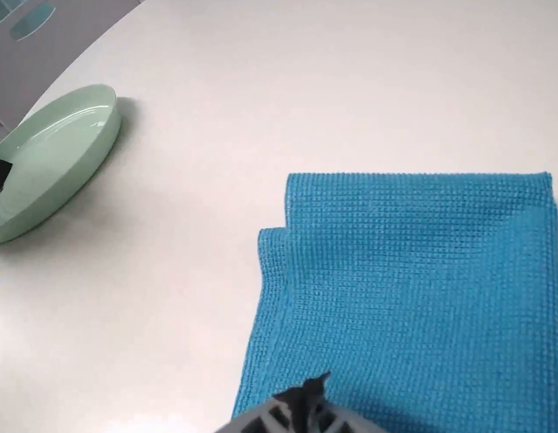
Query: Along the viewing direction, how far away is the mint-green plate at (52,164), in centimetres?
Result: Around 38.1 centimetres.
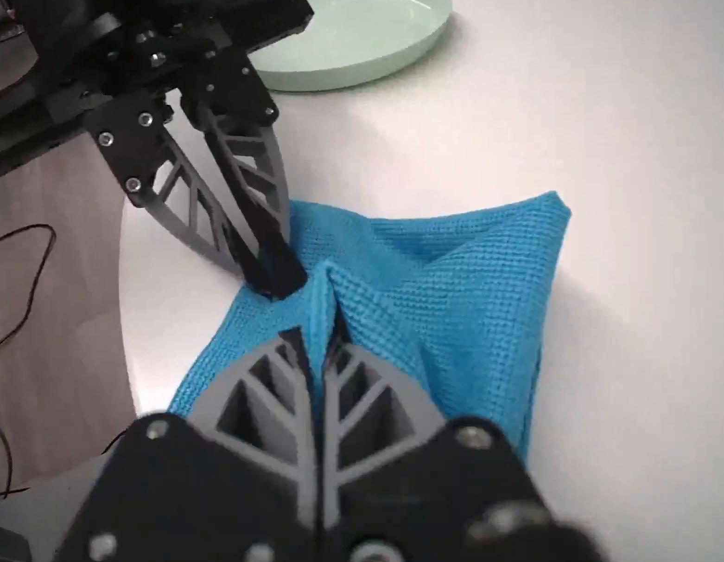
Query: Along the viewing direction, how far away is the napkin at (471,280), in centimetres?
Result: Around 13.6 centimetres.
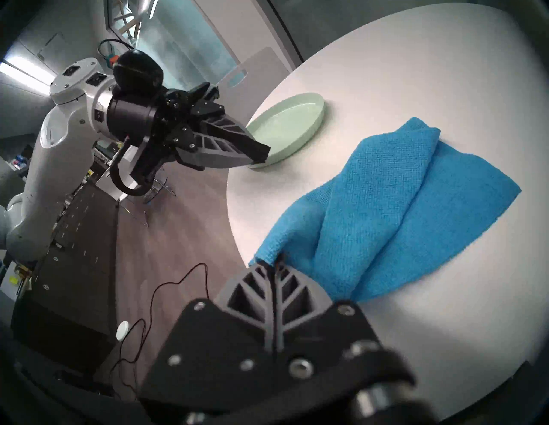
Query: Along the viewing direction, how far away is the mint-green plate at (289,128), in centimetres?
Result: Around 36.5 centimetres.
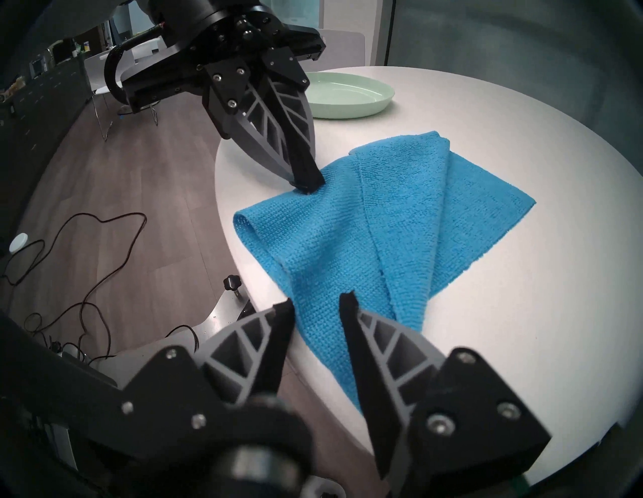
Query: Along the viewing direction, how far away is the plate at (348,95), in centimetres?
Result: Around 36.3 centimetres.
